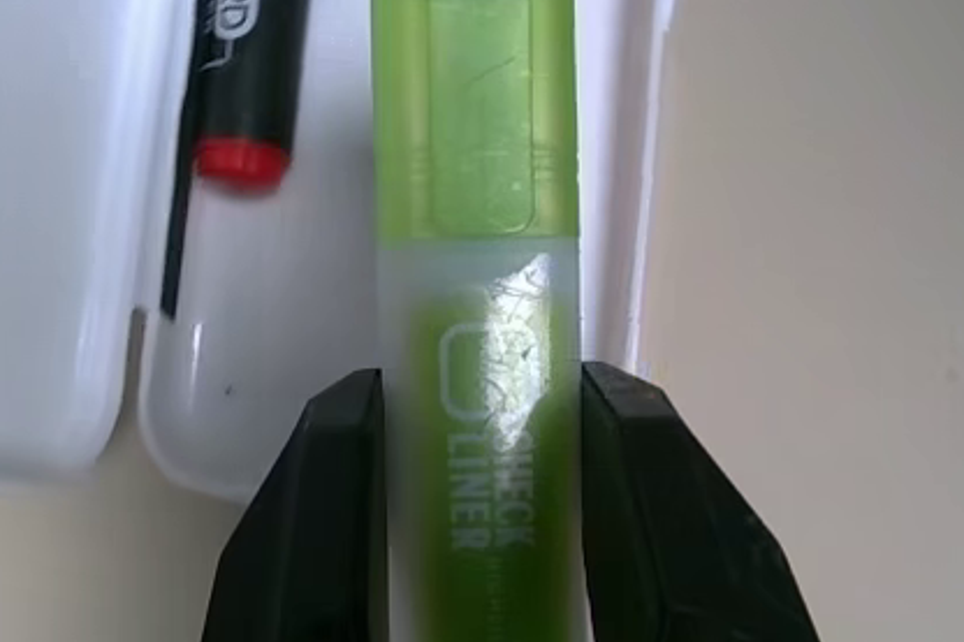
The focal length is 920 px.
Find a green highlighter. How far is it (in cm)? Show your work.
Position in the image: (473, 35)
Opposite edges: (382, 363), (577, 359)
Apparent size = √((577 - 382)² + (363 - 359)²) = 195 px
Physical size ≈ 2.3 cm
Depth = focal length · physical size / apparent size = 920 · 2.3 / 195 = 10.9 cm
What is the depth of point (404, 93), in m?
0.108
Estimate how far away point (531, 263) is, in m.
0.108
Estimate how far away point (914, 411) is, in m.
0.168
